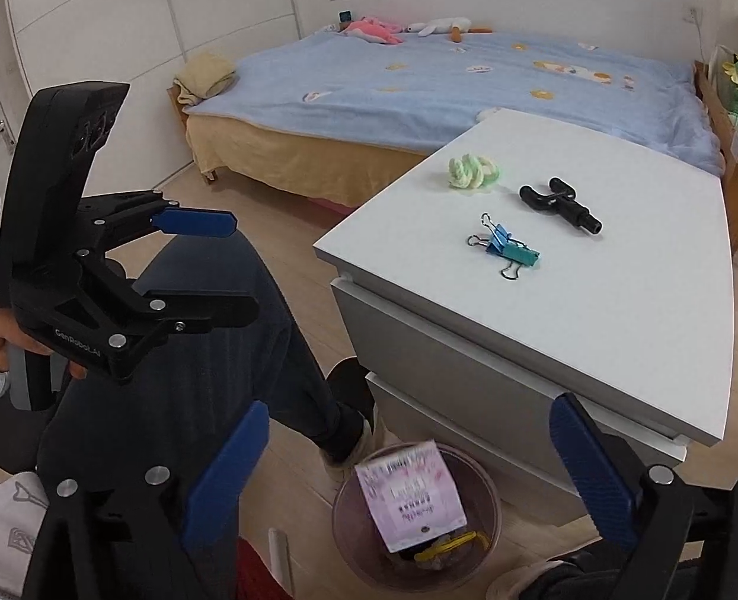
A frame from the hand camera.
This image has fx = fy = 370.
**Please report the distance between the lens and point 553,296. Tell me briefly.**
The camera is 9.0 inches from point 553,296.

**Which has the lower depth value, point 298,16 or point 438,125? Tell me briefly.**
Point 438,125 is the nearer one.

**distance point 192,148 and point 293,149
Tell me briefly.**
It's about 32.2 inches.

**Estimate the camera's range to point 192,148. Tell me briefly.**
Its depth is about 56.3 inches.

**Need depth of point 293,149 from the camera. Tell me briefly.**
Roughly 37.2 inches.

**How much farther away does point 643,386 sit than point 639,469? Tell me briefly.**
by 4.3 inches

